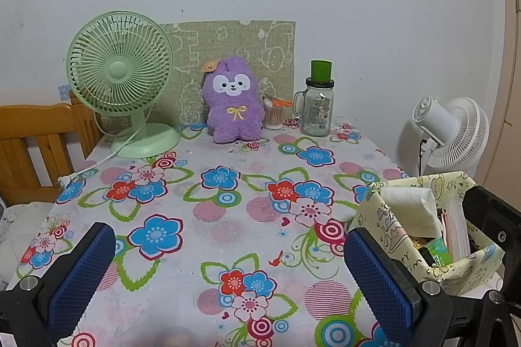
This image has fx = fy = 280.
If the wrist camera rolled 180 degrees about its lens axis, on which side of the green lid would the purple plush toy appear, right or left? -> Right.
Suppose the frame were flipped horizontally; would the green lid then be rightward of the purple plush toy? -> No.
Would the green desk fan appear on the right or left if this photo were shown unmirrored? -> Left.
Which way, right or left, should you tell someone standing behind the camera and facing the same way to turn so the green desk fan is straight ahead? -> Left.
